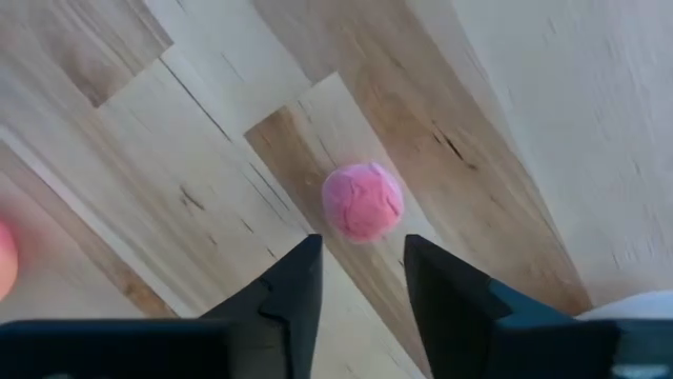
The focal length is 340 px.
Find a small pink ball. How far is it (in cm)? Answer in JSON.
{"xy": [363, 203], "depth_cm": 12.1}
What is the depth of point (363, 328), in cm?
17.0
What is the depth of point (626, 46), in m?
0.12
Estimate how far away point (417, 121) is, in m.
0.13
